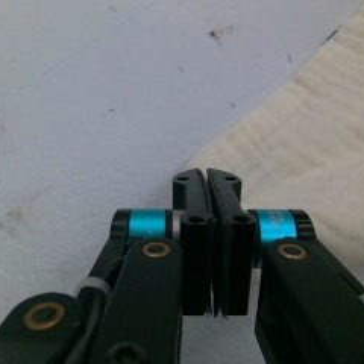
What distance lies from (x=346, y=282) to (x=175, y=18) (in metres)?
0.155

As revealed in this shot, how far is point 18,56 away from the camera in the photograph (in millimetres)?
165

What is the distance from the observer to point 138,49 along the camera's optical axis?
0.538 feet

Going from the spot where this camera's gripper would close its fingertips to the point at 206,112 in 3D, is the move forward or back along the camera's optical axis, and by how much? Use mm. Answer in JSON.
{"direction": "forward", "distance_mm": 34}

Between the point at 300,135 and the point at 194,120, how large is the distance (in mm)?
46

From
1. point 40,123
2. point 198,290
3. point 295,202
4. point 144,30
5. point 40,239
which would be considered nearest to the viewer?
point 198,290

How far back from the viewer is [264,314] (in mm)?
74

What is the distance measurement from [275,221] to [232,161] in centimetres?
4.4

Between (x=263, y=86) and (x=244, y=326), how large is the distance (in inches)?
4.02

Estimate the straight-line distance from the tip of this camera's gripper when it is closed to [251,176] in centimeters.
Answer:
2.1

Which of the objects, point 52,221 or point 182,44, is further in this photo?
point 182,44

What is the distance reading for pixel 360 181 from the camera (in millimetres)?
109

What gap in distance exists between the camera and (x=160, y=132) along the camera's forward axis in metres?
0.144

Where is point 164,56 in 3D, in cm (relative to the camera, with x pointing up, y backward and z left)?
(6.1, -16.1, 0.9)

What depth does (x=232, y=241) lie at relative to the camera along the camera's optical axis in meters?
0.076

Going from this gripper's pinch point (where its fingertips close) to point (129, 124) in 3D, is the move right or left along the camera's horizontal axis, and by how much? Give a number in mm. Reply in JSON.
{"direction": "left", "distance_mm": 29}

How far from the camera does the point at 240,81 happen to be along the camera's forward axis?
6.05 inches

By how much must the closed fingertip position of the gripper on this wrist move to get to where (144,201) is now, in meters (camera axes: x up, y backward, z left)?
(0.000, -0.018, 0.021)

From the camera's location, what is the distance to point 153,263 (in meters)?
0.067

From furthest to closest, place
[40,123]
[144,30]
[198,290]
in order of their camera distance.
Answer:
[144,30], [40,123], [198,290]

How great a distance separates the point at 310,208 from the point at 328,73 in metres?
0.078

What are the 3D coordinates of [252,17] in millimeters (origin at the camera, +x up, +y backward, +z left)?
(85, -170, -36)

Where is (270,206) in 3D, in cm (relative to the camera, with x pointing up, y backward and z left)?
(-0.8, -10.7, -2.8)

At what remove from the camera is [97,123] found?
14.7 cm

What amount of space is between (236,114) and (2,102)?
0.362 ft

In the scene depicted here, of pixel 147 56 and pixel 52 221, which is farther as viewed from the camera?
pixel 147 56

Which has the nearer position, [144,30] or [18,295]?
[18,295]
